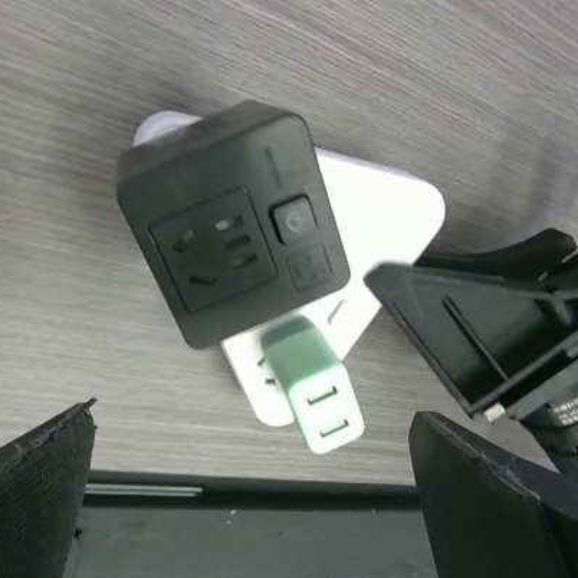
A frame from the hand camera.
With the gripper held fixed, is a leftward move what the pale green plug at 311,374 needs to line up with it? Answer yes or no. Yes
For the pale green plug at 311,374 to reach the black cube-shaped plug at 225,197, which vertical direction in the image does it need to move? Up
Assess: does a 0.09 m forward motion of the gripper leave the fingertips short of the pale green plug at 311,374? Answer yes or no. No
